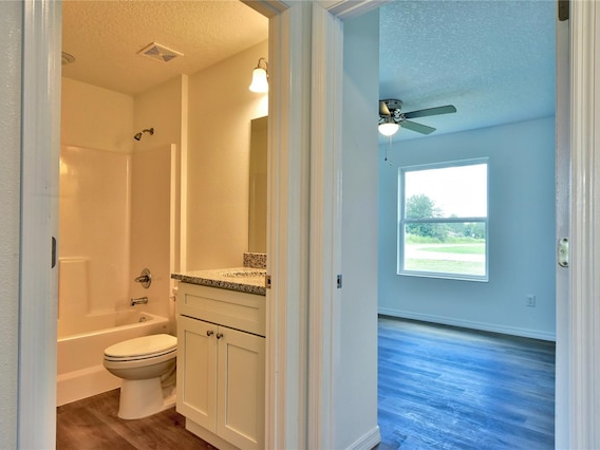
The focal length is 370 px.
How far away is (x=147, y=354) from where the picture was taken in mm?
2255

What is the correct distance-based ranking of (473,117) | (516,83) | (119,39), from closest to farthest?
(119,39) → (516,83) → (473,117)

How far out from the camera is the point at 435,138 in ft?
15.6

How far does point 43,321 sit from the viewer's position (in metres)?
0.81

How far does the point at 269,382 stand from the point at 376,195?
109 cm

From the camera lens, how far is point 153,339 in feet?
8.28

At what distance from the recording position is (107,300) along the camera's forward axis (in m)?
3.32

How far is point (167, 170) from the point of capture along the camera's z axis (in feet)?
10.0

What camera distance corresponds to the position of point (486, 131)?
14.4 feet

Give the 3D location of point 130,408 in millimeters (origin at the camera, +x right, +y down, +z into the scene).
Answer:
(-1052, 1138, 2304)

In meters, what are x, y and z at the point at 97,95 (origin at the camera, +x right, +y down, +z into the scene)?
(-1.79, -1.15, 3.29)

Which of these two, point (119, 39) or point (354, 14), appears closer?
point (354, 14)

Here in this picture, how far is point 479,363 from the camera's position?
3.26 metres

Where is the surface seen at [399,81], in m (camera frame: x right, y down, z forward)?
(0.84, -1.20, 3.10)

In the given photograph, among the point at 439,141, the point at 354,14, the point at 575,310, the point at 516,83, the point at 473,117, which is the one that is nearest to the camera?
the point at 575,310

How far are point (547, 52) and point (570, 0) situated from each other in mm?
1942

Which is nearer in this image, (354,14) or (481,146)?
(354,14)

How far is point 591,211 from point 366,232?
107cm

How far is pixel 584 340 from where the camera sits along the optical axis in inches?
36.5

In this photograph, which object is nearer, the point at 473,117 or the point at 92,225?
the point at 92,225

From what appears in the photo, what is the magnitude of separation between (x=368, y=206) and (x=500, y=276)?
10.3 feet

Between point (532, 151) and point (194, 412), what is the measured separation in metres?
4.15

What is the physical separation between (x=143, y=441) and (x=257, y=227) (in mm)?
1396
